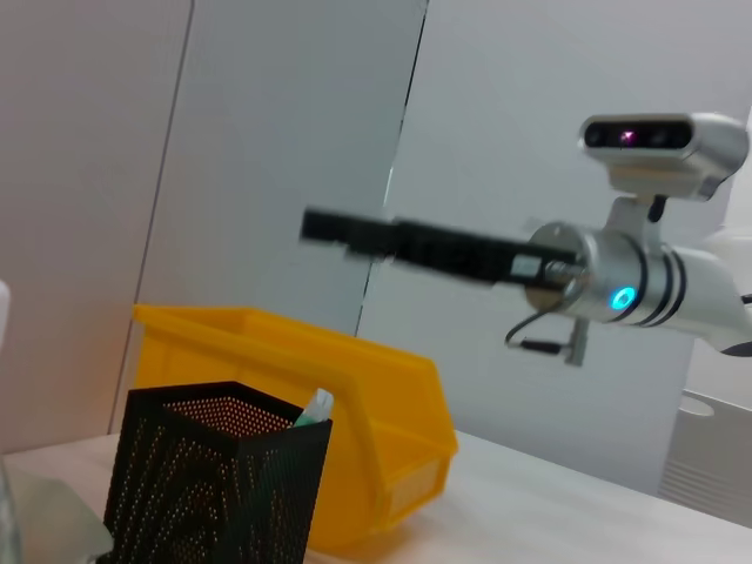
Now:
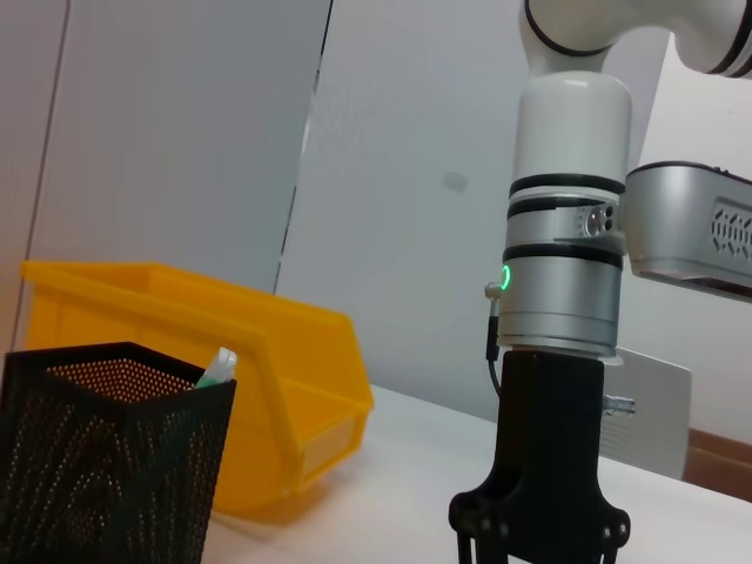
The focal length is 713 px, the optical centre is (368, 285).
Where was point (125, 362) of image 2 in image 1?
[229, 400]
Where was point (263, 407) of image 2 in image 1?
[353, 447]
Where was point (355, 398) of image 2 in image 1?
[440, 442]
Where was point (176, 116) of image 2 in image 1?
[272, 170]
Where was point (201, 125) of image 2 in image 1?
[294, 176]
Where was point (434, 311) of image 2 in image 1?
[517, 357]
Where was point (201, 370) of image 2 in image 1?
[300, 410]
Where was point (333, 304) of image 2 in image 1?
[415, 348]
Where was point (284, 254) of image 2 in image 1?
[366, 298]
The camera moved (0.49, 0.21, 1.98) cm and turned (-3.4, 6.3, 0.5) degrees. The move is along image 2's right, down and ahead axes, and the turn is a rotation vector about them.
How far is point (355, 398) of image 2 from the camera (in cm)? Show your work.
Match in image 1: (440, 442)
Lens distortion: small
With the camera's turn undone = (440, 442) rotated by (3.4, -6.3, -0.5) degrees = (362, 397)
Disparity in x = 362 - 355 = 7 px, too small to triangulate
Depth ≈ 54.5 cm
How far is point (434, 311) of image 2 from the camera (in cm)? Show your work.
Match in image 1: (517, 357)
Lens distortion: small
With the camera's turn undone = (517, 357) rotated by (3.4, -6.3, -0.5) degrees = (437, 313)
Disparity in x = 437 - 434 = 3 px, too small to triangulate
Depth ≈ 89.4 cm
